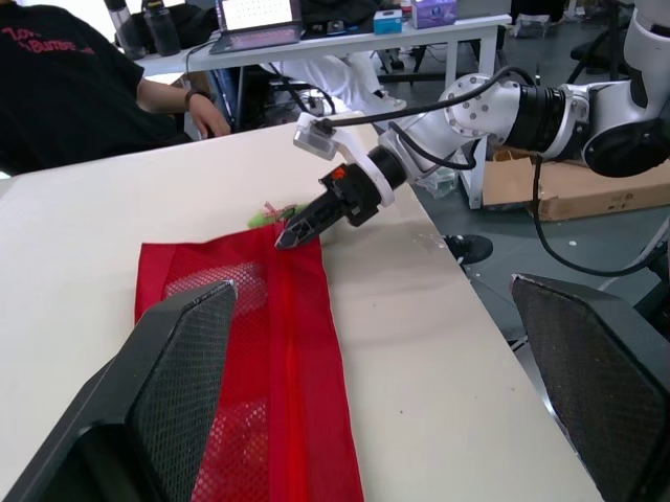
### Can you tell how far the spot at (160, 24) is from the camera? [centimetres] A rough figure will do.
123

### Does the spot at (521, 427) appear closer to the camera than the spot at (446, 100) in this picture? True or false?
true

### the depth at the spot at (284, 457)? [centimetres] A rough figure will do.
25

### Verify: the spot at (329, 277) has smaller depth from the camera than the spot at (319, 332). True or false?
false

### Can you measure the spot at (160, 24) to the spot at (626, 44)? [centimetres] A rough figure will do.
131

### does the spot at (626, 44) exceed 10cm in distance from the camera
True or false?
true

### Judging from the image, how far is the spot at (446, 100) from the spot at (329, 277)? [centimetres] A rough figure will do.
18

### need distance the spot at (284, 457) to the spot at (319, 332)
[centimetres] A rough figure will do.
10

